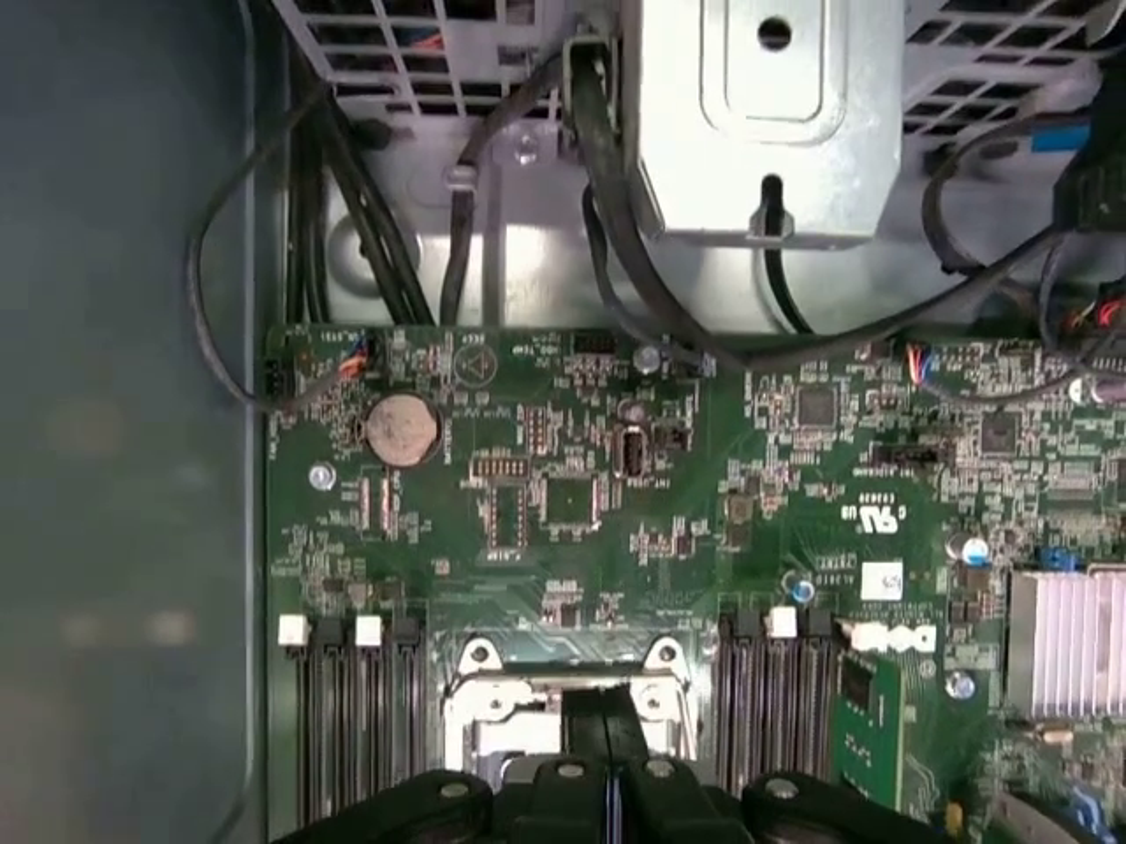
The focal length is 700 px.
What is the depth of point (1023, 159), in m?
0.224
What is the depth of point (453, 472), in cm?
20.5
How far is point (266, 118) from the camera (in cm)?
19.5
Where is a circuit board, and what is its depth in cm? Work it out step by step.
Location: (569, 496)
Edge pixels: (267, 579), (1007, 587)
Apparent size = sqrt((1007 - 267)^2 + (587 - 579)^2) = 740 px
True size ≈ 22.5 cm
Depth = focal length * true size / apparent size = 700 * 22.5 / 740 = 21.3 cm
